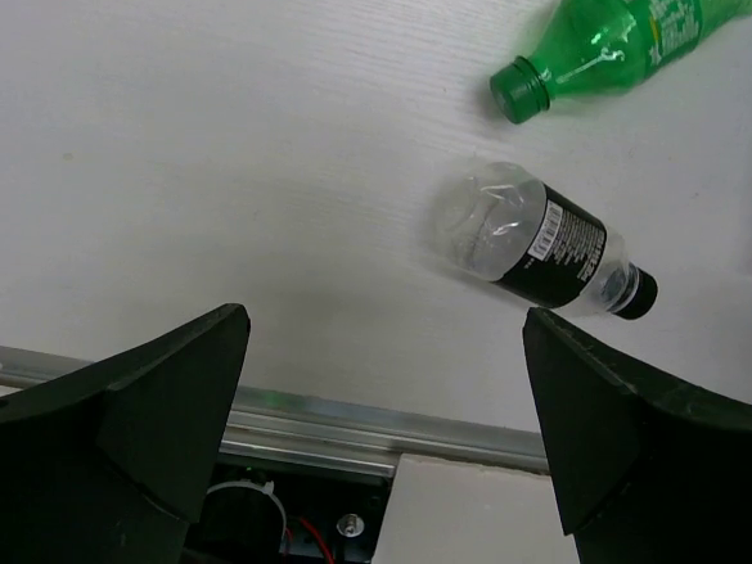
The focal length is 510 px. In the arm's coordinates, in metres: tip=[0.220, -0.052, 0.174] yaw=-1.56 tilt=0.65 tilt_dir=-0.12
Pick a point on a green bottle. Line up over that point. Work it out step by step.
Green bottle: pixel (656, 1)
Going straight down, the gripper lands at: (367, 223)
Gap right in the image ≈ 0.132 m
Gap up in the image ≈ 0.114 m
Image right, in the arm's axes = (cos(yaw), sin(yaw)) = (cos(-1.56), sin(-1.56)) = (0.011, -1.000)
Image up, in the arm's axes = (-sin(yaw), cos(yaw)) = (1.000, 0.011)
Move = gap right * image right + gap up * image up = 0.132 * (0.011, -1.000) + 0.114 * (1.000, 0.011) = (0.115, -0.131) m
Goal = tip + move = (0.220, -0.052) + (0.115, -0.131) = (0.335, -0.183) m
Distance to move = sqrt(0.115^2 + (-0.131)^2) = 0.174 m
Lined up before the move (within 0.02 m)? 0.174 >= 0.02, so no
